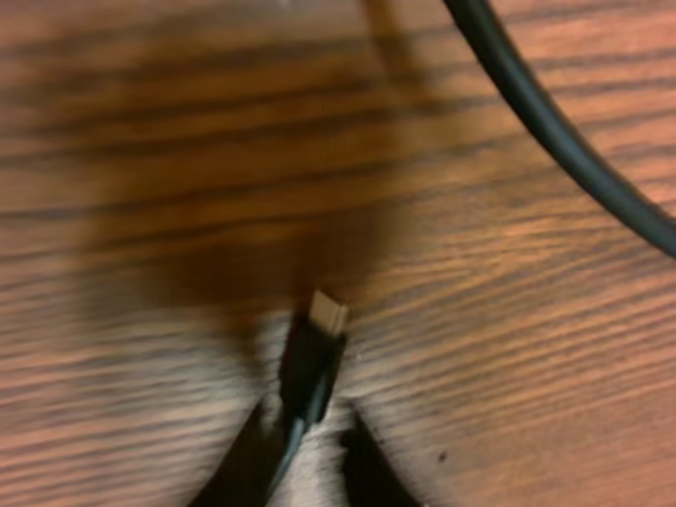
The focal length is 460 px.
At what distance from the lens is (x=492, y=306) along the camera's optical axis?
105mm

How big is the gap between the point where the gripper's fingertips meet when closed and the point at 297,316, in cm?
2.2

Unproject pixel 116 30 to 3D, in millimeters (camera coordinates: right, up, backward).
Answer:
(-36, 37, -72)

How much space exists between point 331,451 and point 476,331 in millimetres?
47

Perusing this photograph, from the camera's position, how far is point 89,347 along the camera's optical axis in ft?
0.31

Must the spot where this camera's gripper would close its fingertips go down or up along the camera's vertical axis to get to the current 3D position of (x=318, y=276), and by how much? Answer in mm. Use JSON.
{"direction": "up", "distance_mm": 30}

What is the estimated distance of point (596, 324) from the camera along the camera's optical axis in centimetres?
11.2

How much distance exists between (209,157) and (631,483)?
0.492 feet

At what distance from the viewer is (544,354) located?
11.3 cm

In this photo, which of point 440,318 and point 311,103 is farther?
point 440,318

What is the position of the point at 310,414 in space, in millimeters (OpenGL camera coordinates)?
(-6, -36, -102)

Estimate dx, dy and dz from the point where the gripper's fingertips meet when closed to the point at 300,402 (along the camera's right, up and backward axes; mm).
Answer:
(-4, 1, -7)

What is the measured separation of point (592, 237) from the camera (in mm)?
103

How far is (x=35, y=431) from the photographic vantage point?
9.9 cm

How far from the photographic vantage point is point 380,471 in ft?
0.20

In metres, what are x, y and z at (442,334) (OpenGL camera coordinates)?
(0.024, -0.019, -0.106)

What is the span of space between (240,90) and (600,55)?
0.223ft

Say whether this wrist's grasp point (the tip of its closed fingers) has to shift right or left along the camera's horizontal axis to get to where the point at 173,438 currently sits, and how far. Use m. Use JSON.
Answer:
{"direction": "left", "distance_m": 0.034}

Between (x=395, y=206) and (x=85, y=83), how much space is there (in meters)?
0.06

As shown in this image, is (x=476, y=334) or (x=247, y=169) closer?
(x=247, y=169)

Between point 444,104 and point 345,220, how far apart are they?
0.03 m

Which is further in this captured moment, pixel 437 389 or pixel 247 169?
pixel 437 389

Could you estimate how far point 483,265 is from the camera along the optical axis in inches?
3.96

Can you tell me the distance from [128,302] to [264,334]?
2.9 centimetres

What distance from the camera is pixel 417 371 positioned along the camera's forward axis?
109 millimetres
